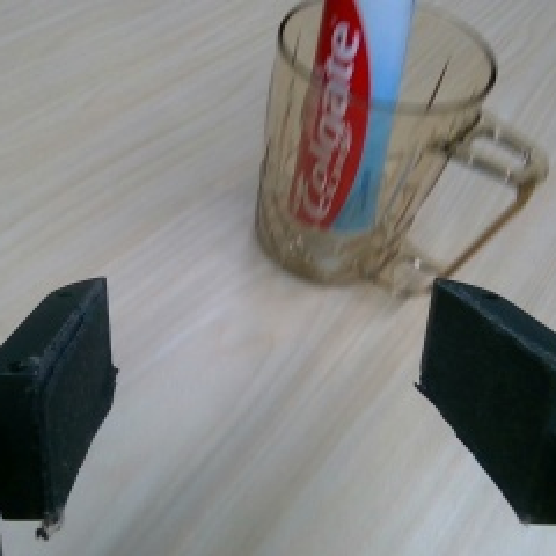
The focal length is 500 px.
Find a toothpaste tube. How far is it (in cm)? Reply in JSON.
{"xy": [360, 59], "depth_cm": 17.8}
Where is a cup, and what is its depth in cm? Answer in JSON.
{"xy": [443, 130], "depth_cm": 16.7}
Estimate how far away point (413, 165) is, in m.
0.179
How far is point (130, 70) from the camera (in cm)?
33.5
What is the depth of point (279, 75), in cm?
18.1
